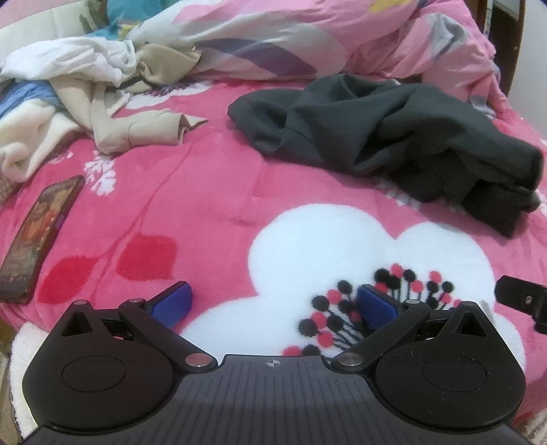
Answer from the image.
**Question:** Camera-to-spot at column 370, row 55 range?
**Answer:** 45.0 centimetres

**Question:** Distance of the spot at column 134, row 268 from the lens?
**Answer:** 14.6 centimetres

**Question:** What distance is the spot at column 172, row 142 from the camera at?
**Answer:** 24.9 centimetres

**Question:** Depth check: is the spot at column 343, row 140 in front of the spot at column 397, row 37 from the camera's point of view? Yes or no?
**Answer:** yes

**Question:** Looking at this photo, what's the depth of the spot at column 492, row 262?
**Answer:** 15.1 centimetres

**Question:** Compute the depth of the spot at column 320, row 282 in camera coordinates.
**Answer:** 14.7 centimetres

